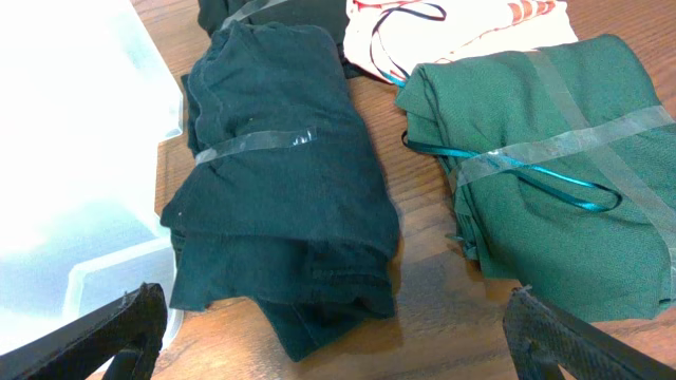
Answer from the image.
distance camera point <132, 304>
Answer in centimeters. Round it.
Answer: About 8 centimeters.
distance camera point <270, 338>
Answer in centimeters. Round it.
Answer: About 19 centimeters.
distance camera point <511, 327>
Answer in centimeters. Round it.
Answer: About 9 centimeters.
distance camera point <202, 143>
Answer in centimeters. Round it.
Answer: About 23 centimeters.
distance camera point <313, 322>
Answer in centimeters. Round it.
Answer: About 17 centimeters.
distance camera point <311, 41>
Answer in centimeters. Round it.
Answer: About 23 centimeters.
